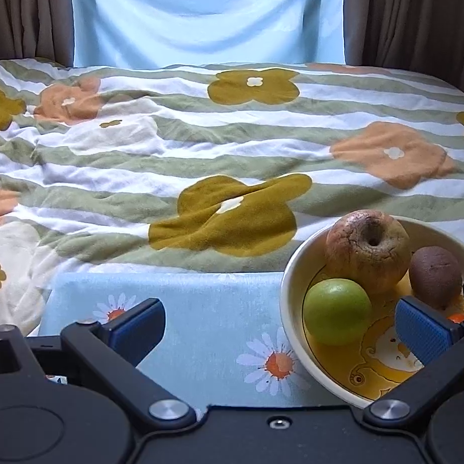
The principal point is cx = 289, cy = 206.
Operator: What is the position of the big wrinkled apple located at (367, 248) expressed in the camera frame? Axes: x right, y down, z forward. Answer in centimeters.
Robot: [6.9, 2.5, 28.5]
